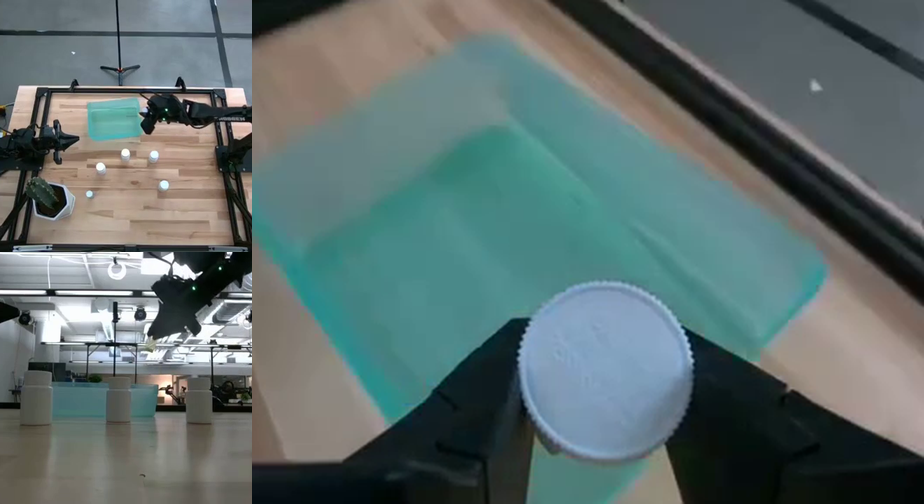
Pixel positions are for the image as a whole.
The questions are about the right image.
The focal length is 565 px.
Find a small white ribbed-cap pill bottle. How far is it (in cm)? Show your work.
Location: (605, 371)
Edge pixels: (605, 280), (605, 464)
Span in pixels = 464 - 280 = 184 px
Actual span ≈ 2.8 cm
Distance = focal length * actual span / span in pixels = 565 * 2.8 / 184 = 8.6 cm
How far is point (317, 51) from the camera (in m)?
0.488
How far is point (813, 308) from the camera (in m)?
0.307
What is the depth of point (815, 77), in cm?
179.9
